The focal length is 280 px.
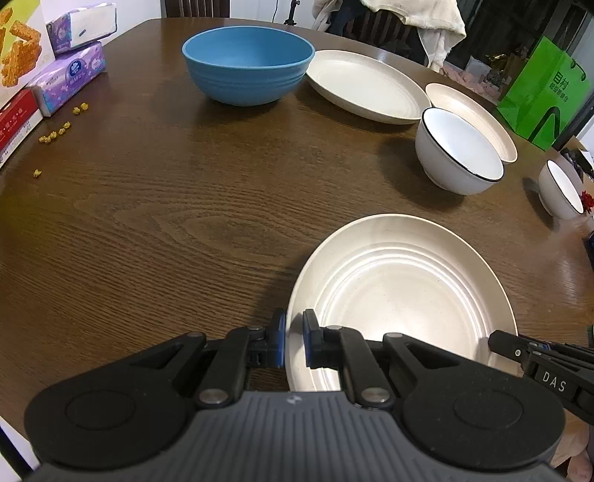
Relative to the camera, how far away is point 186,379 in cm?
7.0

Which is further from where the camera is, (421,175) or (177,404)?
(421,175)

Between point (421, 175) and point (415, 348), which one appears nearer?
point (415, 348)

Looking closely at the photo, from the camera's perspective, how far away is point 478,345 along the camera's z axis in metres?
0.186

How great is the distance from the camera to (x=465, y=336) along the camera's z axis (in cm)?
19.1

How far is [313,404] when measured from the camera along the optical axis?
5.8 centimetres

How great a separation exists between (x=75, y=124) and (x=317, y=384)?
15.38 inches

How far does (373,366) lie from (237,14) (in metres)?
1.658

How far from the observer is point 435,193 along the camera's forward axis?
0.278 metres

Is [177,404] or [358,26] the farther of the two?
[358,26]

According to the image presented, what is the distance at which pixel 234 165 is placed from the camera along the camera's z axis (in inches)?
9.59

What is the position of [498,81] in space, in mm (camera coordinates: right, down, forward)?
(2662, -2212, 2434)

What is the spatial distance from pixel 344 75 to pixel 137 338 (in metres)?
0.420

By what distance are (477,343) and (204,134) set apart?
32.4 cm

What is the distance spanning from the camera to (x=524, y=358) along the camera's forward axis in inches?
5.38

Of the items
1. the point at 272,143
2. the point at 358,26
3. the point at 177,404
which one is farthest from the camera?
the point at 358,26

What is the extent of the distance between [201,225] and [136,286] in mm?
70

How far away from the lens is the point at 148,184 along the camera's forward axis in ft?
0.717

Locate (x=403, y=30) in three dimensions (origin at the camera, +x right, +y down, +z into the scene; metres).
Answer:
(0.489, -0.999, 0.906)

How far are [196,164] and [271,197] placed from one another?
8.0 cm

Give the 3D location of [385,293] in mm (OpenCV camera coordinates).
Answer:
(66, 33, 197)

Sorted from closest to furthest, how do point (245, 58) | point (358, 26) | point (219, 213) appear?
point (219, 213) → point (245, 58) → point (358, 26)

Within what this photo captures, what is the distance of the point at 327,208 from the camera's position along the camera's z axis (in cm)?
23.8
